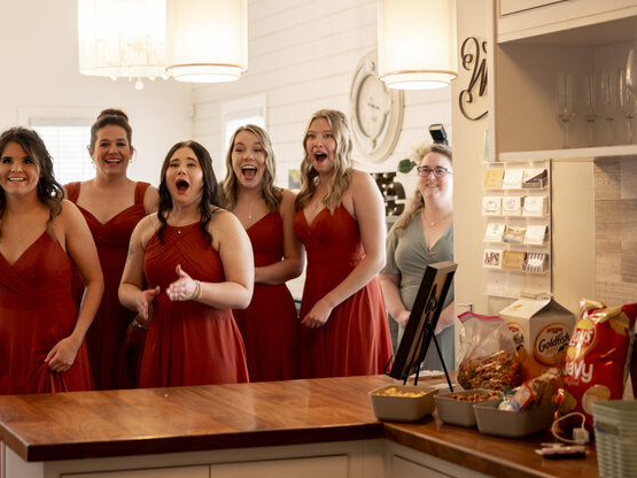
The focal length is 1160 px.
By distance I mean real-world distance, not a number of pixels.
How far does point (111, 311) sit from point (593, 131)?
200 cm

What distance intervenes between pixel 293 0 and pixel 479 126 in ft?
14.4

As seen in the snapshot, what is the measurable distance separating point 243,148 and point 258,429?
193 centimetres

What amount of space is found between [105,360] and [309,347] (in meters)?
0.78

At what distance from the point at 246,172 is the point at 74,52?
5.14 m

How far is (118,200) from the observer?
4413 mm

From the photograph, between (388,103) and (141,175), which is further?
(141,175)

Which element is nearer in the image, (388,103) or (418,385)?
(418,385)

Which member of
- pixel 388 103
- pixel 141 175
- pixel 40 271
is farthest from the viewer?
pixel 141 175

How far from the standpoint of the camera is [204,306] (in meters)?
3.73

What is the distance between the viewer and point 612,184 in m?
3.06

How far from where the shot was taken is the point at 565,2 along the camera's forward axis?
2.79 m

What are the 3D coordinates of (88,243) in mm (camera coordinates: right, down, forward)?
(-767, 15, 3824)

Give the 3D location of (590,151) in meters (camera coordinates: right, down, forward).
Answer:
(0.62, -0.20, 2.73)

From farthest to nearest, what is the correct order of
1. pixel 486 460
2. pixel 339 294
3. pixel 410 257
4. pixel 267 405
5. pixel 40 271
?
pixel 410 257, pixel 339 294, pixel 40 271, pixel 267 405, pixel 486 460

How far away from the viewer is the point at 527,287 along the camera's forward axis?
347 centimetres

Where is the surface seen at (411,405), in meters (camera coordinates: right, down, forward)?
(0.21, 0.38, 2.76)

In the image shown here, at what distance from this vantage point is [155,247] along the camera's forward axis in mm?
3795

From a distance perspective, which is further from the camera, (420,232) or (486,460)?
(420,232)

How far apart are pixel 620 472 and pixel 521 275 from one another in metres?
1.32

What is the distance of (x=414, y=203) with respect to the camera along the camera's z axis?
5251 millimetres

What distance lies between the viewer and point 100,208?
4.39 metres

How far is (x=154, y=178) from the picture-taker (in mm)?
9627
